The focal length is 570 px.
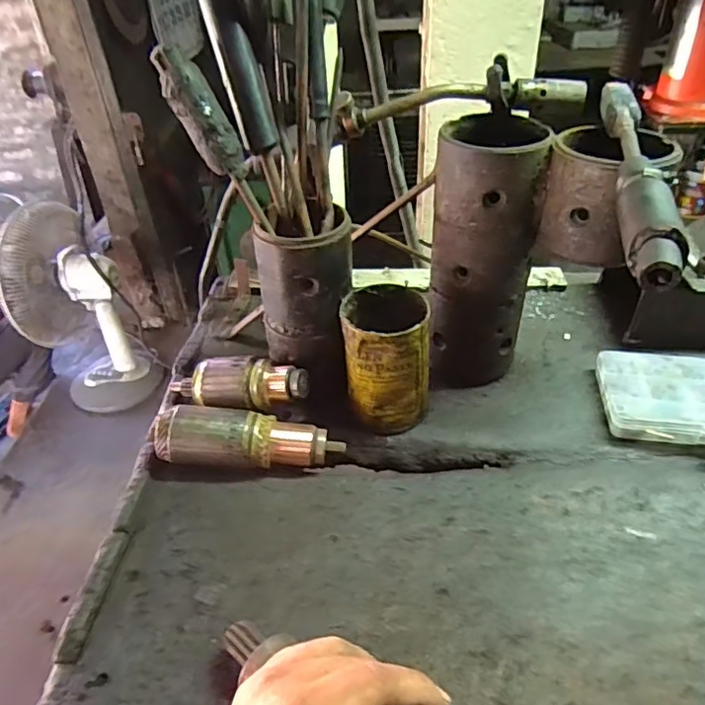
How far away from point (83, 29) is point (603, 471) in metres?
1.702

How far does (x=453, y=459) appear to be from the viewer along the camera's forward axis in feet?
1.683

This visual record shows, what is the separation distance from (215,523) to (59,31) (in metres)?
1.668

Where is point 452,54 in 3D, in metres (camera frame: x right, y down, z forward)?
(0.118, -0.351, 0.675)

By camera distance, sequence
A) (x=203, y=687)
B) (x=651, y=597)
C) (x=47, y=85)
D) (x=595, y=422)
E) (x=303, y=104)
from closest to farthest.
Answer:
(x=203, y=687) → (x=651, y=597) → (x=303, y=104) → (x=595, y=422) → (x=47, y=85)

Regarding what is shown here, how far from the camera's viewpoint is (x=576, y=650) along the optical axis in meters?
0.378

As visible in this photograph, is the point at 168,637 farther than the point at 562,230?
No

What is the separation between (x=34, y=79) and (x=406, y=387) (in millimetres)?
2633

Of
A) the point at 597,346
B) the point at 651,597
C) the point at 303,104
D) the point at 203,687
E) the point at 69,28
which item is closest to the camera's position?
the point at 203,687

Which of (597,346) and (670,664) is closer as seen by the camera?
(670,664)

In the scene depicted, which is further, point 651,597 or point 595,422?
point 595,422

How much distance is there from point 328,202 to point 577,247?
20.3 cm

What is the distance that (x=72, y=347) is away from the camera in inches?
81.41

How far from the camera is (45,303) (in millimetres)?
1733

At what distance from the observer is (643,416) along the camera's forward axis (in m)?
0.492

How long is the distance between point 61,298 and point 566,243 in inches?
68.34

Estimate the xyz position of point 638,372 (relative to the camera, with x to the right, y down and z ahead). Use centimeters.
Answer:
(26.6, 1.9, 53.3)

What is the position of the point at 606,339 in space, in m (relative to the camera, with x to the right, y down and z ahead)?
(0.271, -0.014, 0.610)

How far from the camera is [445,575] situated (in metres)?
0.426

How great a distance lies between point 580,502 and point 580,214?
0.225 metres

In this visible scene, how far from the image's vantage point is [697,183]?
3.493 feet

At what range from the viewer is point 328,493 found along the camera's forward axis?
481 millimetres

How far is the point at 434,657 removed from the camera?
379 millimetres
